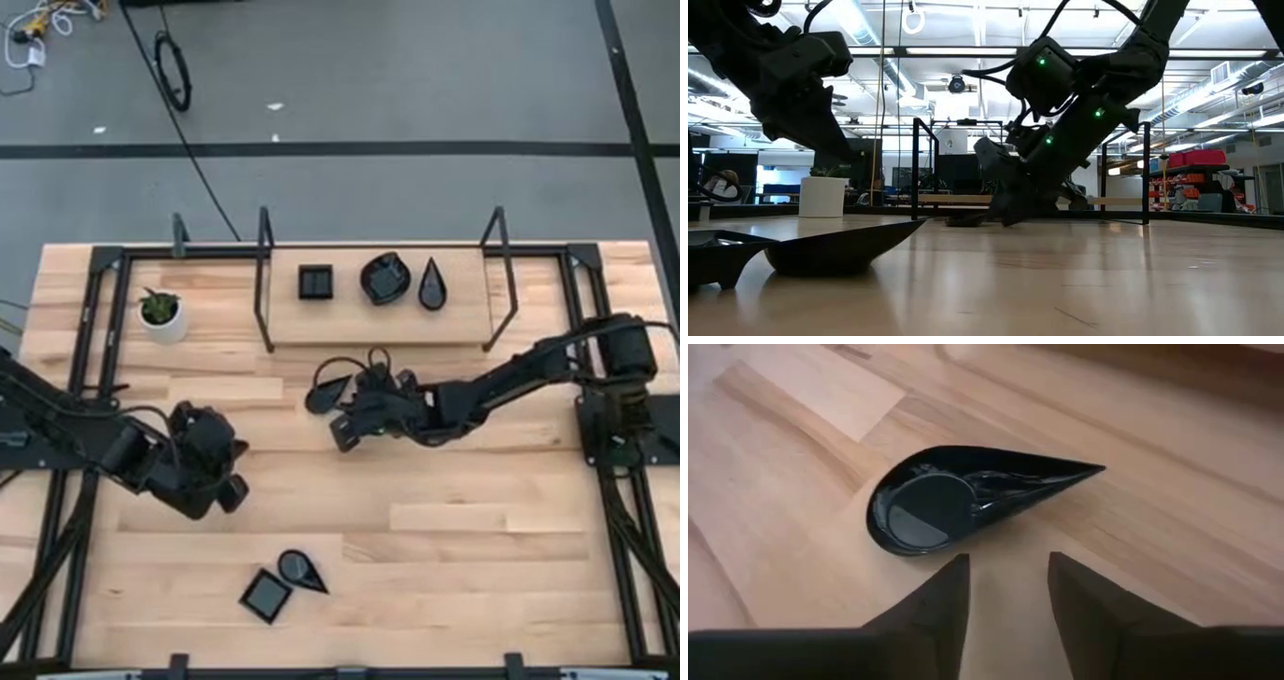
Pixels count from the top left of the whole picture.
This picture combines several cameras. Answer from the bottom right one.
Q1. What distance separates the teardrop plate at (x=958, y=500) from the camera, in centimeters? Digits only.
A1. 11.3

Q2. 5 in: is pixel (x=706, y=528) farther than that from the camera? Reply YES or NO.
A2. YES.

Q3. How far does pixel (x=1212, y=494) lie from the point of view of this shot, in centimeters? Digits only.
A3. 11.1

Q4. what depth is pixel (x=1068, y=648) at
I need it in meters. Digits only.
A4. 0.088

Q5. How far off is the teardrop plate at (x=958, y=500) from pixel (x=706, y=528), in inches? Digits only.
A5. 6.4

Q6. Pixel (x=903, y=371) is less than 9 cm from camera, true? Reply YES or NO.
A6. NO.

